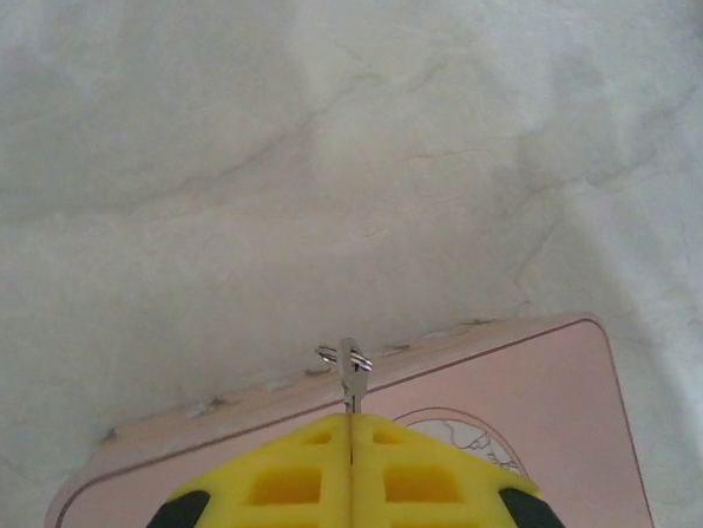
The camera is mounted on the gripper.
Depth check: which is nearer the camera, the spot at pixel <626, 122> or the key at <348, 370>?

The key at <348, 370>.

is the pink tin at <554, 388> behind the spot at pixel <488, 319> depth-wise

Nope.

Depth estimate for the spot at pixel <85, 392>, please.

214 millimeters.

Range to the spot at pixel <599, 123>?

375 millimeters.

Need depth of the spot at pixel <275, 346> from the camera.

251 millimeters.

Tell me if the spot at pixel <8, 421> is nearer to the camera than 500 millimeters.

Yep.

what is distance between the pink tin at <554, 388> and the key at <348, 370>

147 millimeters.

